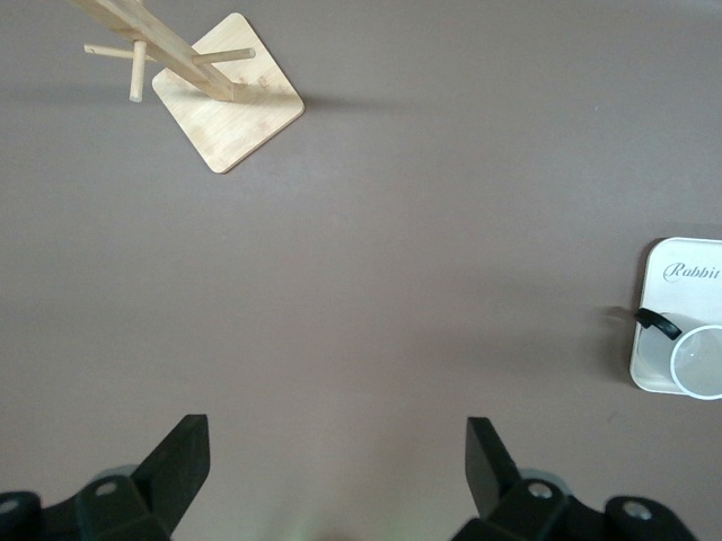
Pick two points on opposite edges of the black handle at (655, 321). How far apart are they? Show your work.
True size ~ 6.3 cm
Opposite edges: (635, 313), (681, 333)
Size in the image = sqrt((681 - 635)**2 + (333 - 313)**2) = 50 px
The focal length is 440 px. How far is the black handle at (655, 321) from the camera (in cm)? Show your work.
Depth = focal length * true size / size in the image = 440 * 6.3 / 50 = 55.4 cm
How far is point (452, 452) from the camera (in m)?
0.657
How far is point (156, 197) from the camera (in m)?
0.636
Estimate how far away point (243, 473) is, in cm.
68.3
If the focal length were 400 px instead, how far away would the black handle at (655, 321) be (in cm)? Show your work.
Depth = focal length * true size / size in the image = 400 * 6.3 / 50 = 50.4 cm
